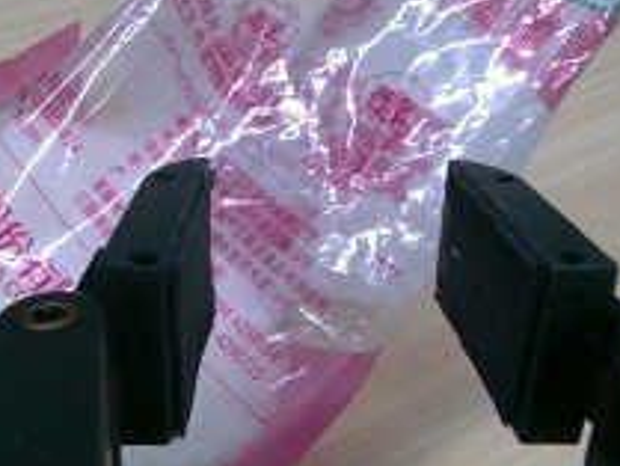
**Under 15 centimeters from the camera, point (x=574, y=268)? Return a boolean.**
True

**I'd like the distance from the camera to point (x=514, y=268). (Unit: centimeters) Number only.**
8

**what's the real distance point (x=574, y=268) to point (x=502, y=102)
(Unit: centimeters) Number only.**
8

